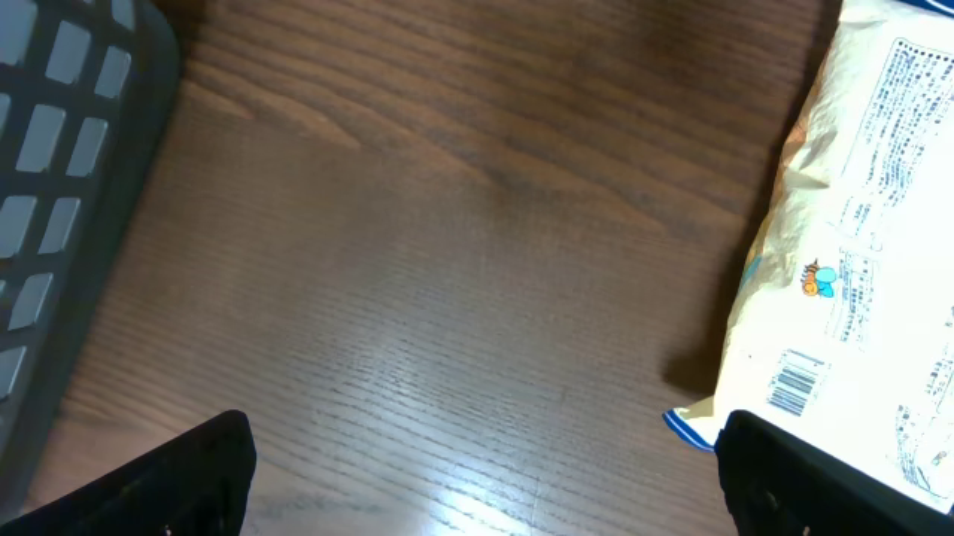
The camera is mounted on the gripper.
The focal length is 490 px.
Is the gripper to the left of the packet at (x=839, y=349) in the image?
Yes.
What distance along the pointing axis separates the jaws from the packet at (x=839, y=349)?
89mm.
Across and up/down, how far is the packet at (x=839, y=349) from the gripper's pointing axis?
145mm right and 42mm down.
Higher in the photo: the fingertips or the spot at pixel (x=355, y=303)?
The spot at pixel (x=355, y=303).
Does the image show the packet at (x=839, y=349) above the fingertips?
Yes.
